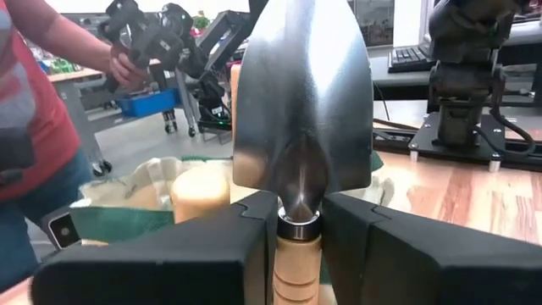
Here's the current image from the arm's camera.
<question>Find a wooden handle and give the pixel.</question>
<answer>(295, 253)</answer>
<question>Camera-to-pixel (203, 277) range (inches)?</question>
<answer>1.4 in</answer>
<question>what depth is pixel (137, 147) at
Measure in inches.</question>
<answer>131.1 in</answer>
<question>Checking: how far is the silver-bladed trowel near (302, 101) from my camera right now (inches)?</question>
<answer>3.7 in</answer>
